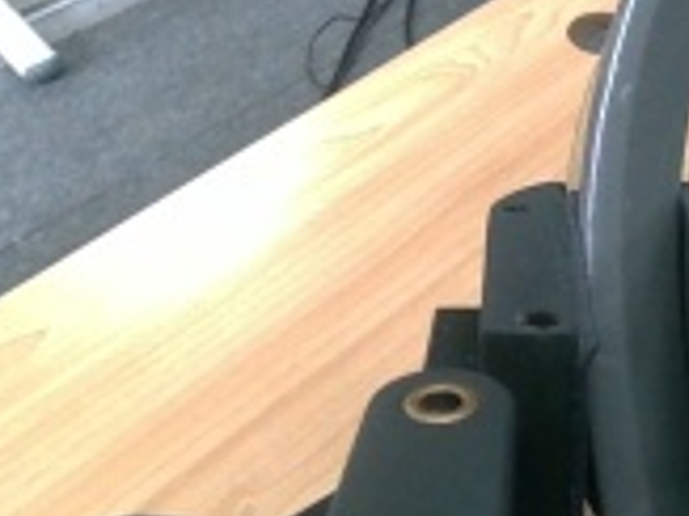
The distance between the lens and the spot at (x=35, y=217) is 150.0 cm.
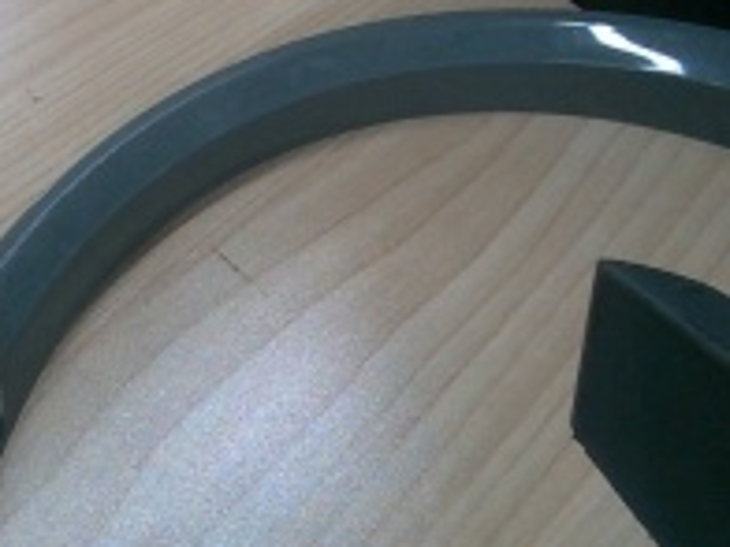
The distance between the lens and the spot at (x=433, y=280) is 18.2 cm.
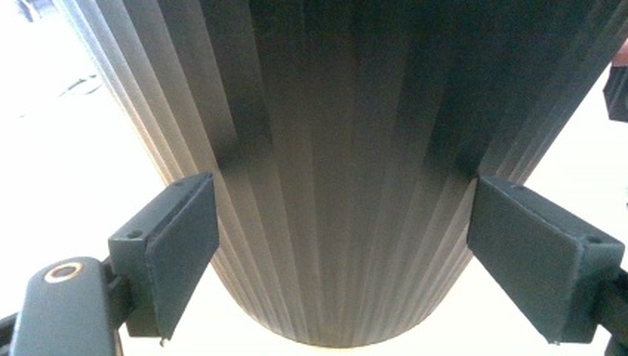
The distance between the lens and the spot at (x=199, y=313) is 21.9 cm.
